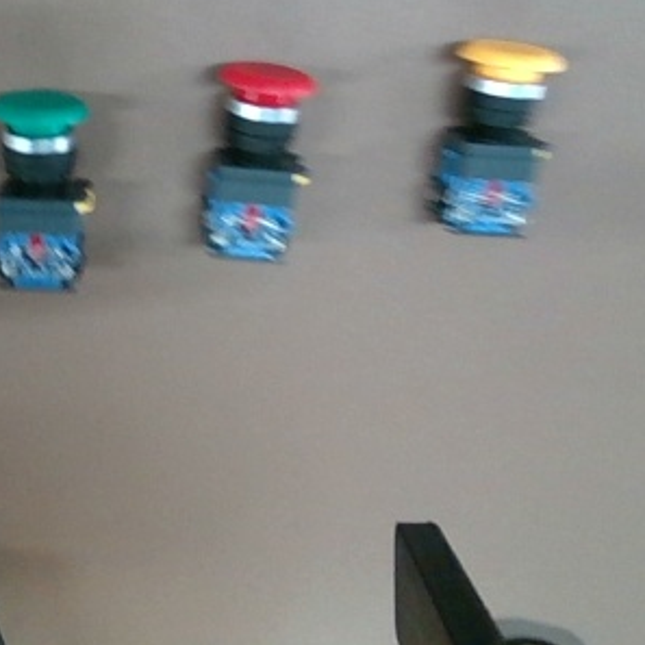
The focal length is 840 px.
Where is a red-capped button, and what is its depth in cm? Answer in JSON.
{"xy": [257, 83], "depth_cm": 32.4}
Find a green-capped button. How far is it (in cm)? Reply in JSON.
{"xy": [31, 111], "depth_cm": 32.5}
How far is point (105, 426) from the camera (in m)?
0.40
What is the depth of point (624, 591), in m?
0.46
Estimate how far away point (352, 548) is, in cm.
43.6
